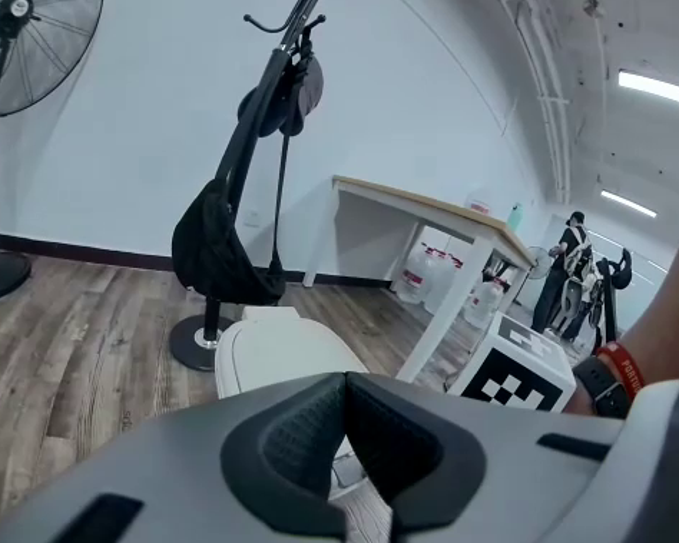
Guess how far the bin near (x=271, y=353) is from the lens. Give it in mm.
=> 302 mm.
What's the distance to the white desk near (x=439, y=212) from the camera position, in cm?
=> 72.1 cm.
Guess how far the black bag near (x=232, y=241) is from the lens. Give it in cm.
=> 46.2 cm.
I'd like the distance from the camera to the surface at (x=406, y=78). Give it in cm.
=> 119.7 cm.
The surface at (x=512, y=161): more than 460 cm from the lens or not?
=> No.
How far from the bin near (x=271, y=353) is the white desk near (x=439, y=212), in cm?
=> 70.2 cm.
